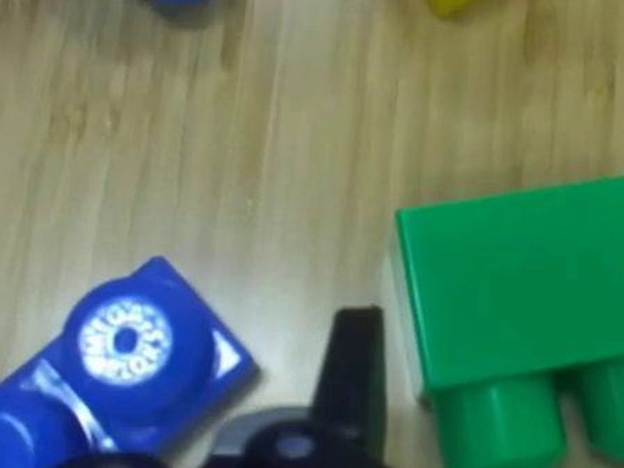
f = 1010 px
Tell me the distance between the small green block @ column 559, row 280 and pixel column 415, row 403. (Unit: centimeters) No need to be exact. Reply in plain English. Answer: I get 5cm.
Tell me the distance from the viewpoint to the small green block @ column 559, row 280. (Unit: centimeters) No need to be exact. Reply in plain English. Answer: Approximately 20cm.
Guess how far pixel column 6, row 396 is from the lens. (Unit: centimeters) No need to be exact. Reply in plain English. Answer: About 21cm from the camera.
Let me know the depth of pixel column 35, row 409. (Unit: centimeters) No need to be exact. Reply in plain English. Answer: It's 21cm away.
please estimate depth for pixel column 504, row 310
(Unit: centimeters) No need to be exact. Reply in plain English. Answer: Pixel column 504, row 310 sits about 20cm away.
